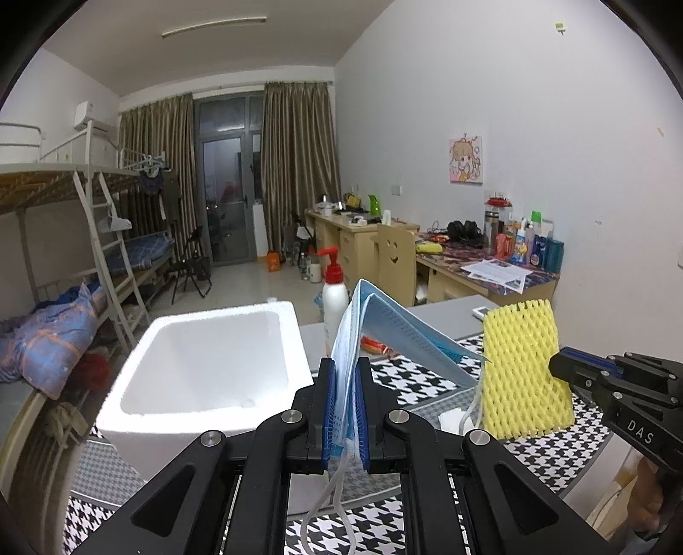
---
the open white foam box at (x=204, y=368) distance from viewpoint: 28 cm.
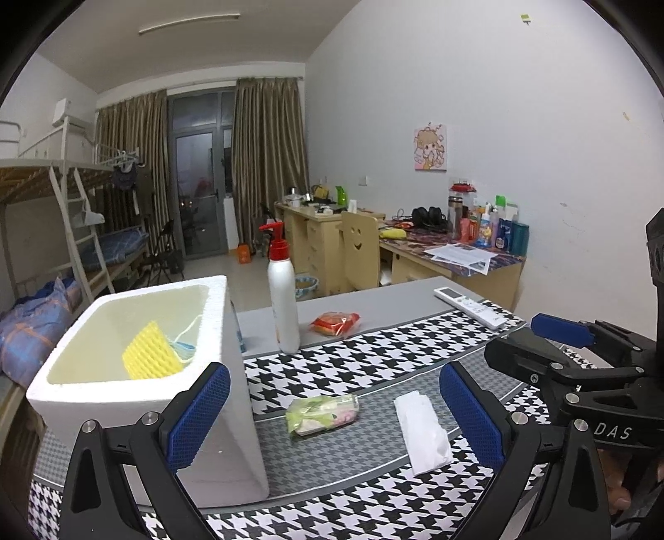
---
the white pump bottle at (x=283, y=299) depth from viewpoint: 35 cm.
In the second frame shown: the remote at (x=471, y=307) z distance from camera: 48 cm.
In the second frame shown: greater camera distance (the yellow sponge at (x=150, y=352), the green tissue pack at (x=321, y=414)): The green tissue pack.
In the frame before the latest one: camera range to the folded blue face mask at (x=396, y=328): 15 cm.
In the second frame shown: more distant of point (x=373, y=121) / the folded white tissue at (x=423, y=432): Point (x=373, y=121).
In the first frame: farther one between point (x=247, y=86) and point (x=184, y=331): Point (x=247, y=86).
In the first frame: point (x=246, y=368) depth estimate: 30 cm.
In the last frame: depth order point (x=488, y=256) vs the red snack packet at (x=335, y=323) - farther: Point (x=488, y=256).
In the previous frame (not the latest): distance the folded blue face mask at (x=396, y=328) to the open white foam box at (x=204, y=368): 25 cm.
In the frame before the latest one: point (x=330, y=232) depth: 256 cm.
